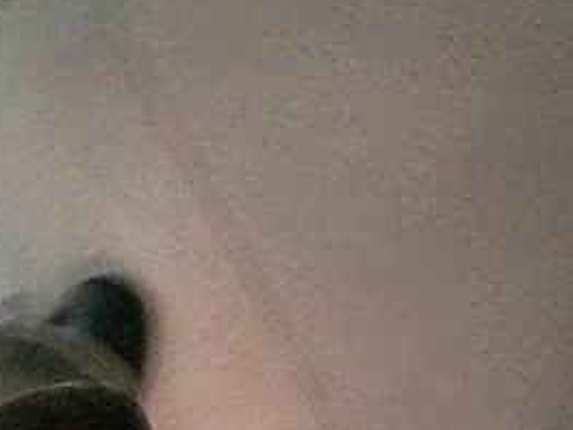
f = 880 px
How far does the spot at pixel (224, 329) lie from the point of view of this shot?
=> The depth is 62.0 centimetres.
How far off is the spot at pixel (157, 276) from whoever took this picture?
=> That's 62.0 centimetres.
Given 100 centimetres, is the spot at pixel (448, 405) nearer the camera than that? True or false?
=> True
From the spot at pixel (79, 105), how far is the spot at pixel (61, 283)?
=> It comes to 12.3 centimetres.
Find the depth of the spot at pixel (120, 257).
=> 62.0 centimetres, roughly.
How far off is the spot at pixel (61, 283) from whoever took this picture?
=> Close to 61.8 centimetres.
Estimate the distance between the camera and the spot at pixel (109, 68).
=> Close to 62.8 centimetres.
